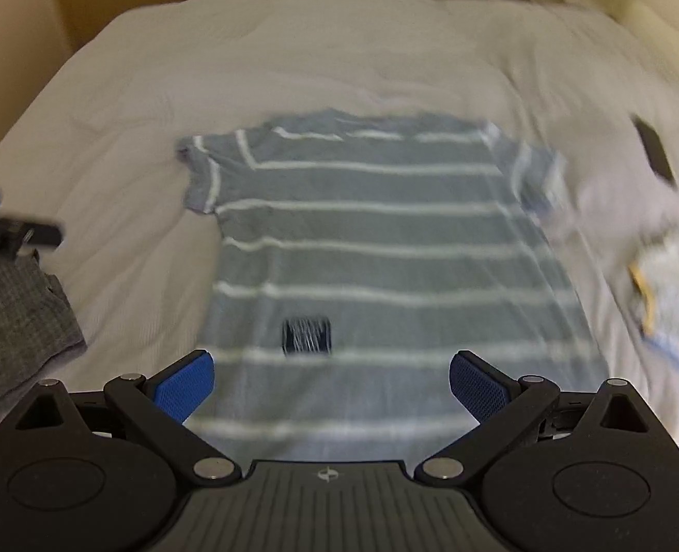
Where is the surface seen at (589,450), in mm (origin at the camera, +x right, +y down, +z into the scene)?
(46, 32, 55)

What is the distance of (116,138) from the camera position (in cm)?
56.4

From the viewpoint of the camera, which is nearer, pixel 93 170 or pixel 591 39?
pixel 93 170

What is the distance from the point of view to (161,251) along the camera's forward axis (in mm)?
456

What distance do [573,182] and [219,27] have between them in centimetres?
89.6

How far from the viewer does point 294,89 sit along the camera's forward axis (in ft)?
2.153

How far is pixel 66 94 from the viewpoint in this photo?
0.647 meters

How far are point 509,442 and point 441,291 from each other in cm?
38.1

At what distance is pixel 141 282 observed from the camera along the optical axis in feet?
1.415

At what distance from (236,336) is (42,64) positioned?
6.981 ft

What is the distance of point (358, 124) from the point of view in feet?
2.011

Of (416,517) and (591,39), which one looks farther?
(591,39)

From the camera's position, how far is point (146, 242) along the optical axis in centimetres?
46.4

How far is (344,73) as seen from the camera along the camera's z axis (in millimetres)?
698

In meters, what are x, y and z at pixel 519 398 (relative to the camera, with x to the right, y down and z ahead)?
(0.042, 0.028, 0.080)

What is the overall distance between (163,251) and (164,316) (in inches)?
3.73

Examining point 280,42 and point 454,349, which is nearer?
point 454,349

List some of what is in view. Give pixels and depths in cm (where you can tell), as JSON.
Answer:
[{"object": "dark phone", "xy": [656, 155]}, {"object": "bed", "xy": [281, 51], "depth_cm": 74.4}, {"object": "grey-blue T-shirt", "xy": [384, 248], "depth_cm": 47.4}]
